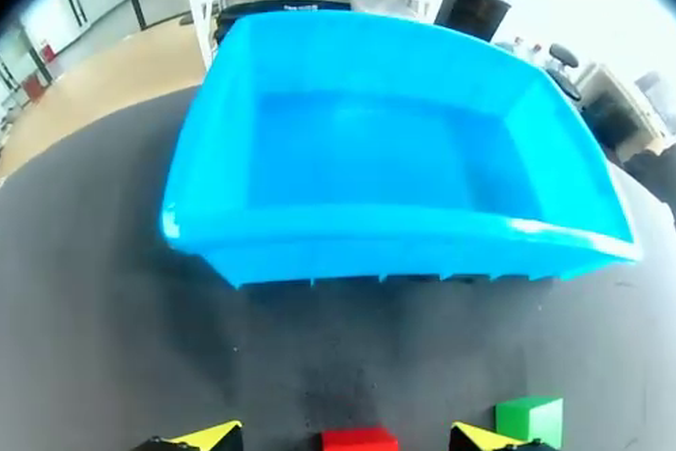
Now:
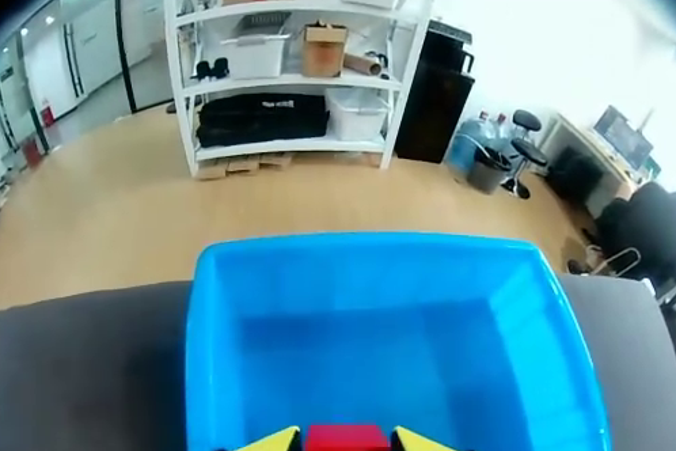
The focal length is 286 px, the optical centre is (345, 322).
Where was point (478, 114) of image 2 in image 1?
[513, 39]
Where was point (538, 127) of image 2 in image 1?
[575, 64]
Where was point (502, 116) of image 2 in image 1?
[538, 46]
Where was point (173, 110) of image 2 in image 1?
[187, 21]
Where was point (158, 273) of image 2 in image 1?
hidden
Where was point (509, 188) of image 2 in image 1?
hidden
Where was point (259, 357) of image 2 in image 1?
[278, 122]
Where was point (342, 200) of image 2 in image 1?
hidden
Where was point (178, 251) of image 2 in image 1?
hidden
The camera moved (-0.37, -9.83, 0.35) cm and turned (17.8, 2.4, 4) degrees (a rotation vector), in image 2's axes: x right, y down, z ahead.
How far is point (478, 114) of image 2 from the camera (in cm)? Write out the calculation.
Same point in image 1: (513, 39)
Lens distortion: too large to triangulate
Depth: about 137.6 cm
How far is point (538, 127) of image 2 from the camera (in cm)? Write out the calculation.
Same point in image 1: (575, 64)
Lens distortion: too large to triangulate
Depth: about 133.8 cm
